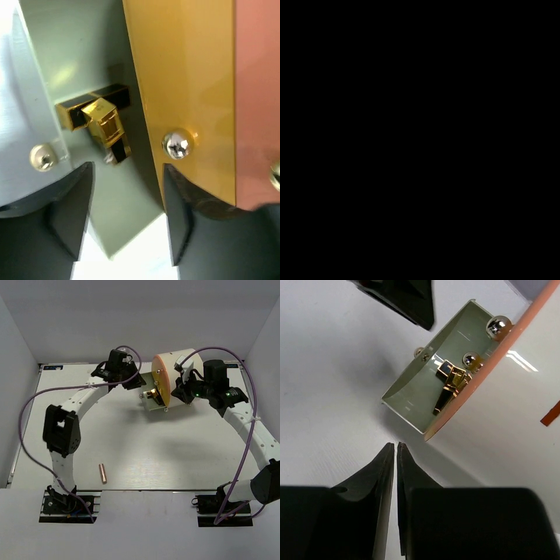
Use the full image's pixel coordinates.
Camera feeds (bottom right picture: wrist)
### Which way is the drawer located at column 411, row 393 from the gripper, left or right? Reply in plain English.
To line up with the drawer located at column 411, row 393, the gripper must shift right.

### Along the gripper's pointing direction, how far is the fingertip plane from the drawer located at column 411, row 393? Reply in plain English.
Along the tool axis, the drawer located at column 411, row 393 sits beyond the tool tip by 20.7 cm.

